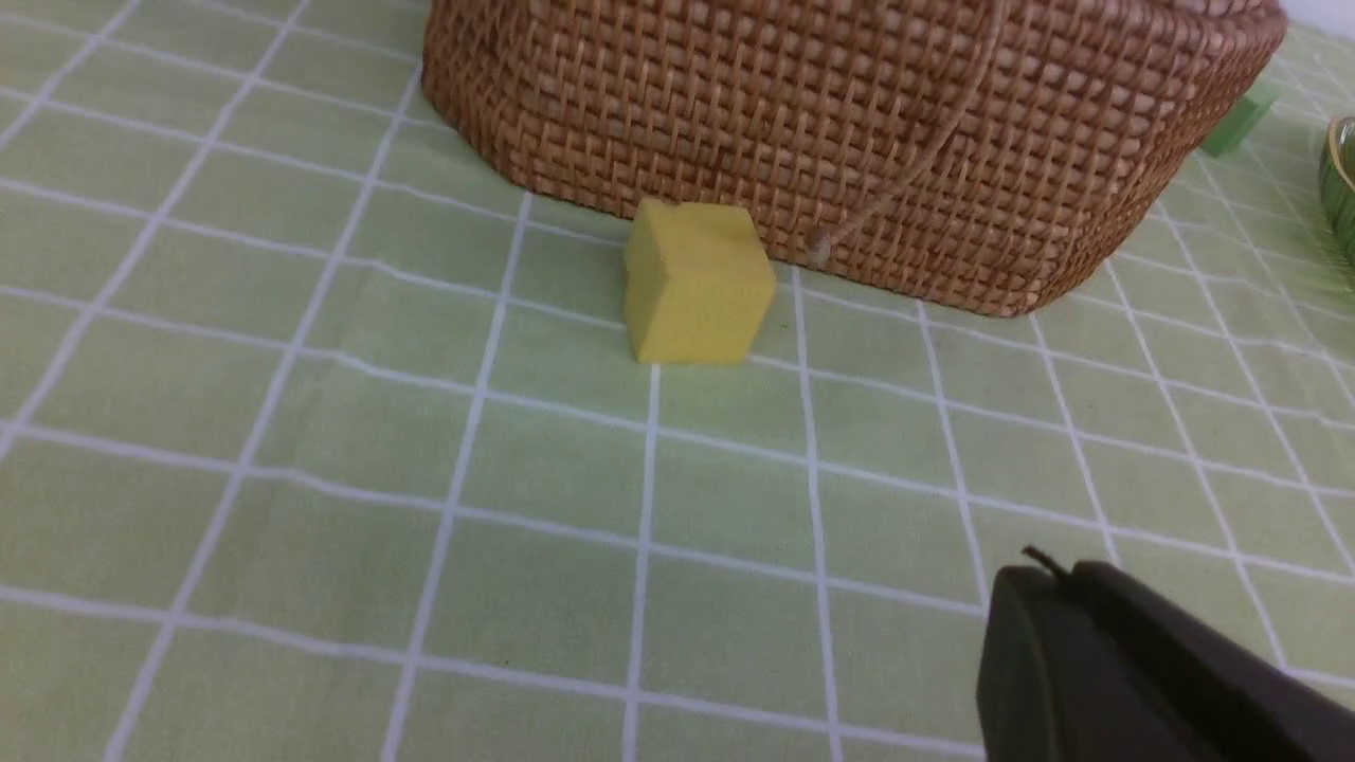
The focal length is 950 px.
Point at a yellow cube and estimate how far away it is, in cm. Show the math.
Position in the image: (692, 279)
Endpoints: (698, 363), (701, 203)
Size in pixels = √((701 - 698)² + (363 - 203)²) = 160 px
Physical size ≈ 4.7 cm
Distance = focal length · physical size / size in pixels = 950 · 4.7 / 160 = 27.9 cm
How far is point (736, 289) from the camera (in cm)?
26.9
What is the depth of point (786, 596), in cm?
24.2
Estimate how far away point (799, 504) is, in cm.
26.7
